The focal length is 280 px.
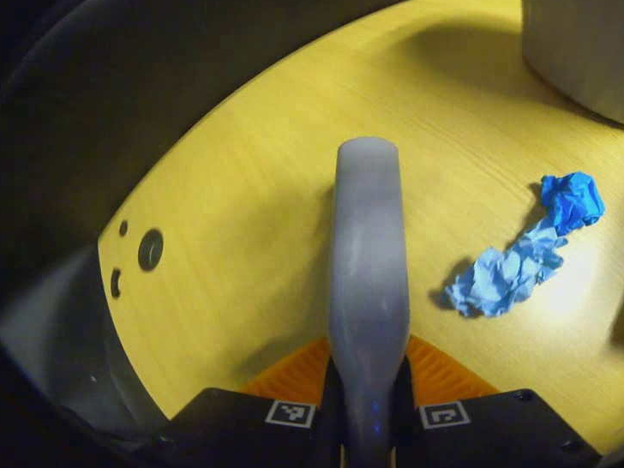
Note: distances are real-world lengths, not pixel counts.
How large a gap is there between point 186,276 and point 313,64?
0.954 ft

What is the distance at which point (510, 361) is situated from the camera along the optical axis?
112mm

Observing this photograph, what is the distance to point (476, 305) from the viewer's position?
12.4cm

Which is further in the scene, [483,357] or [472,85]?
[472,85]

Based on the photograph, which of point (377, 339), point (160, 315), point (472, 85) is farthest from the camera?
point (160, 315)

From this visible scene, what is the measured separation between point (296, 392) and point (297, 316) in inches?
3.47

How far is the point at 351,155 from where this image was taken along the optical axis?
134 millimetres

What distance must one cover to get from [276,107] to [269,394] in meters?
0.28

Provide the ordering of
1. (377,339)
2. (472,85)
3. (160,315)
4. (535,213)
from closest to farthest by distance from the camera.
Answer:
(377,339), (535,213), (472,85), (160,315)

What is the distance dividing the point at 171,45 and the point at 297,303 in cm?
29.2

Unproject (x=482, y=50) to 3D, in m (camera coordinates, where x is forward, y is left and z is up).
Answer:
(0.184, -0.168, 0.221)

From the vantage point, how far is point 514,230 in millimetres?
135

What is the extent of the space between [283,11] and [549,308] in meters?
0.40

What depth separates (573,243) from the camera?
0.11m

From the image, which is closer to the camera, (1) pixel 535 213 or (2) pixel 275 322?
(1) pixel 535 213

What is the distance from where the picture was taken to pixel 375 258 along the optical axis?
0.11 m

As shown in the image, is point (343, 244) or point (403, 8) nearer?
point (343, 244)

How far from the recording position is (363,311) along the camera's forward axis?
0.10 meters

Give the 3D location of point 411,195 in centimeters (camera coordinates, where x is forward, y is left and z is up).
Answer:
(17.0, -6.5, 2.8)

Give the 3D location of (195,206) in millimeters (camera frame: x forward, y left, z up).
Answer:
(254, 116, 28)

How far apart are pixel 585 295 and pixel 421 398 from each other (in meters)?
0.13

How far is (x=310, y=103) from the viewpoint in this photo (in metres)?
0.24

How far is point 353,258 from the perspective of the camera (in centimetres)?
11.4
